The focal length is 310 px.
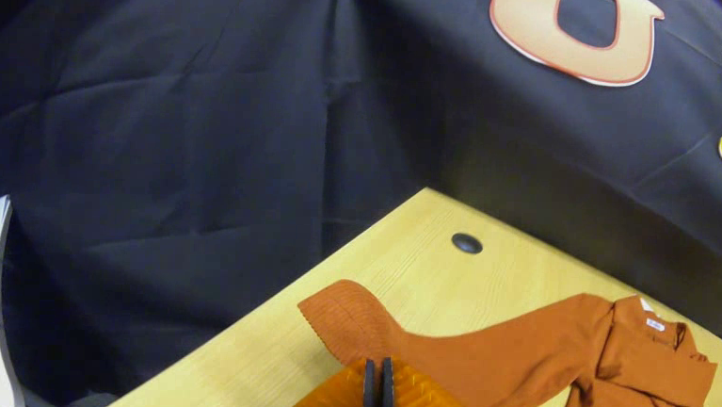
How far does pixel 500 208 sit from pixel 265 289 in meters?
0.532

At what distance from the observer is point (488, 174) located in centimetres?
46.6

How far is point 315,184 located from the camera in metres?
0.589

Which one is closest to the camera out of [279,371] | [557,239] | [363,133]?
[279,371]

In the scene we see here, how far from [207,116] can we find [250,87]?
0.294 feet

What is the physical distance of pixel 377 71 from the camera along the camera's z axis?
493 millimetres

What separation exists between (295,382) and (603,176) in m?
0.492

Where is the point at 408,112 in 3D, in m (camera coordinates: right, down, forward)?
(0.079, -0.181, 0.499)

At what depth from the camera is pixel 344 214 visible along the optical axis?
2.084ft

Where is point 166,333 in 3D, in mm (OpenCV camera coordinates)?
(-487, 334, 557)

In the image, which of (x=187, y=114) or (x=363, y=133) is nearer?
(x=187, y=114)

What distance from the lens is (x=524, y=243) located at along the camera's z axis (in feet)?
1.467

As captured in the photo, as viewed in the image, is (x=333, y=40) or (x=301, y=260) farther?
(x=301, y=260)

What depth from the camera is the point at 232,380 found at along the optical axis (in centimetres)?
19.0

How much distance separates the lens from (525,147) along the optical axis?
40.5cm

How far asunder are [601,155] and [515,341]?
1.065 ft

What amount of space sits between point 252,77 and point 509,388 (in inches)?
23.29

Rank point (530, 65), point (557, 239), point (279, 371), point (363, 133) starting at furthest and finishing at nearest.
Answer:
point (363, 133) → point (557, 239) → point (530, 65) → point (279, 371)

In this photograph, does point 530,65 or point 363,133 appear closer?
point 530,65

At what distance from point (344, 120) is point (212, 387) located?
512 mm

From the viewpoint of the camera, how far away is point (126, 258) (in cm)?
45.2

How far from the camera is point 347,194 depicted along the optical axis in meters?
0.614

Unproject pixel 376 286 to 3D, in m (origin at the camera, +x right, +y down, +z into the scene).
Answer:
(0.016, 0.104, 0.320)
